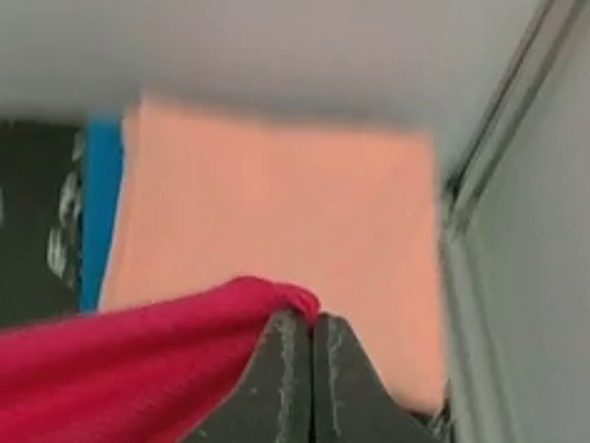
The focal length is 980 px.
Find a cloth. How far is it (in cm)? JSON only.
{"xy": [324, 210], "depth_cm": 69.9}
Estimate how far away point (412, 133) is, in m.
0.82
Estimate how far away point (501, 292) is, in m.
0.79
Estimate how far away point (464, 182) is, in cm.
84.5
